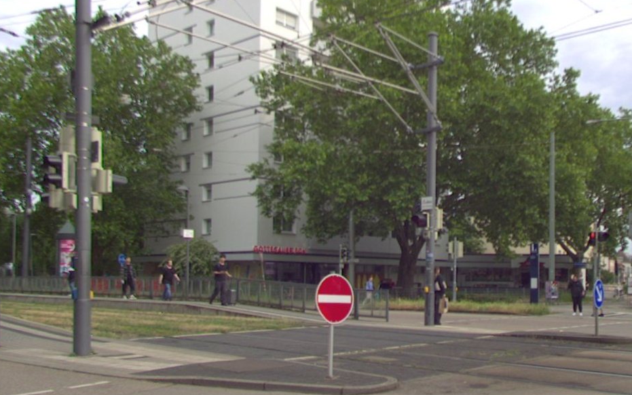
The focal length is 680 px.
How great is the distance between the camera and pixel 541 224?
37.9m

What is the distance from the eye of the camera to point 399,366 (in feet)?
33.1

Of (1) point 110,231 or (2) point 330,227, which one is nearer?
(2) point 330,227

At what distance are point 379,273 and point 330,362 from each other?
5377 centimetres

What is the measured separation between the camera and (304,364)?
10.1 metres

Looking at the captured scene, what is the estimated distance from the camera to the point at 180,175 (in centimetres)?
6163

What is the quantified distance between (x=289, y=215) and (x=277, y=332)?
30.8 meters

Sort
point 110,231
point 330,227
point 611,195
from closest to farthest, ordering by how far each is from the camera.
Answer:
point 330,227
point 110,231
point 611,195

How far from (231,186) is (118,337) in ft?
134

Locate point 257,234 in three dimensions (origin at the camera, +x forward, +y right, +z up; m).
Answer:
(53.46, -4.42, -2.85)

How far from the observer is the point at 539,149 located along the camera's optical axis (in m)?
45.9

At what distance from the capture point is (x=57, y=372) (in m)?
9.84

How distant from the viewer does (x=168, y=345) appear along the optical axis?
13340 millimetres

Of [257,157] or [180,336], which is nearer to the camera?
[180,336]

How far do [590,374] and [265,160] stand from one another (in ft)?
153

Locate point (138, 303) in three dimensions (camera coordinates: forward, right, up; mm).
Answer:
(28638, -7278, -4284)

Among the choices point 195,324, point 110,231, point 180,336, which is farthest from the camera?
point 110,231

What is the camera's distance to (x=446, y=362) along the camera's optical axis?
10.4 m

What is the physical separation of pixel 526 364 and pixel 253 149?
4557 cm

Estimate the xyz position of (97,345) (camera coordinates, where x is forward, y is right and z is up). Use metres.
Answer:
(13.11, -4.11, -2.75)

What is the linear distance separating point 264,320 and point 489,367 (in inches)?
452

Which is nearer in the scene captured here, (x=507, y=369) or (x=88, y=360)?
(x=507, y=369)

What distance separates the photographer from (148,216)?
54.3m
